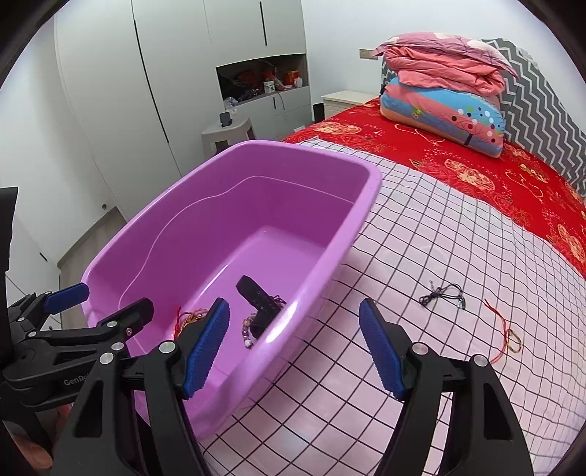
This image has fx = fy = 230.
Looking at this photo, what's the depth of the red bedspread at (476, 172)?
A) 603 mm B) 367 mm
Answer: A
I want to know how far the pillow at (443, 95) is from the black watch at (258, 298).
A) 564 mm B) 1054 mm C) 301 mm
Answer: B
What is the depth value of the spot at (443, 344)?
A) 148 mm B) 275 mm
Answer: B
Which is closer: the black watch at (258, 298), the spot at (399, 265)?
A) the black watch at (258, 298) B) the spot at (399, 265)
Answer: A
Quick one: depth of the white checked cloth at (342, 366)?
A) 1773 mm B) 959 mm C) 518 mm D) 280 mm
Answer: D
Is the camera more than 100 mm away from the purple plastic tub at (352, 234)?
A) Yes B) No
Answer: A
Find the distance between the pillow at (443, 95) and the camera.
A) 628 mm B) 1300 mm C) 903 mm D) 436 mm
Answer: A
Which one is deeper in the image, the spot at (198, 122) or the spot at (142, 145)?
A) the spot at (142, 145) B) the spot at (198, 122)
Answer: B
